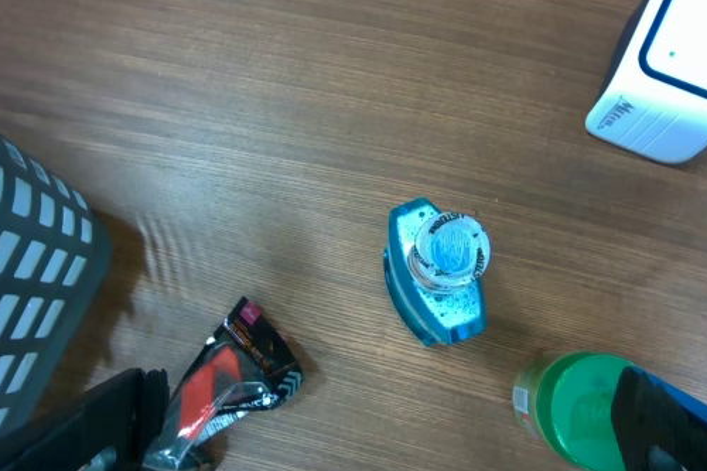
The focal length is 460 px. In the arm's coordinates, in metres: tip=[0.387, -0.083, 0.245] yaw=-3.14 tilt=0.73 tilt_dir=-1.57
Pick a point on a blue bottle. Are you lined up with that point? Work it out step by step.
Blue bottle: pixel (439, 246)
Going straight down, the gripper lands at: (380, 370)
Offset right in the image ≈ 0.022 m
Offset up in the image ≈ 0.052 m
Image right, in the arm's axes = (cos(yaw), sin(yaw)) = (cos(-3.14), sin(-3.14)) = (-1.000, -0.002)
Image up, in the arm's axes = (-sin(yaw), cos(yaw)) = (0.002, -1.000)
Move = offset right × image right + offset up × image up = 0.022 × (-1.000, -0.002) + 0.052 × (0.002, -1.000) = (-0.022, -0.052) m
Goal = tip + move = (0.387, -0.083) + (-0.022, -0.052) = (0.365, -0.135) m
Length of the move = √((-0.022)² + (-0.052)²) = 0.056 m
Lined up (within 0.02 m)? 0.056 ≥ 0.02, so no
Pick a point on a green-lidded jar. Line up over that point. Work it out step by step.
Green-lidded jar: pixel (564, 386)
Going straight down, the gripper lands at: (380, 370)
Offset right in the image ≈ 0.105 m
Offset up in the image ≈ -0.006 m
Image right, in the arm's axes = (cos(yaw), sin(yaw)) = (cos(-3.14), sin(-3.14)) = (-1.000, -0.002)
Image up, in the arm's axes = (-sin(yaw), cos(yaw)) = (0.002, -1.000)
Move = offset right × image right + offset up × image up = 0.105 × (-1.000, -0.002) + (-0.006) × (0.002, -1.000) = (-0.105, 0.006) m
Goal = tip + move = (0.387, -0.083) + (-0.105, 0.006) = (0.282, -0.077) m
Length of the move = √((-0.105)² + 0.006²) = 0.105 m
Already lined up (within 0.02 m)? 0.105 ≥ 0.02, so no
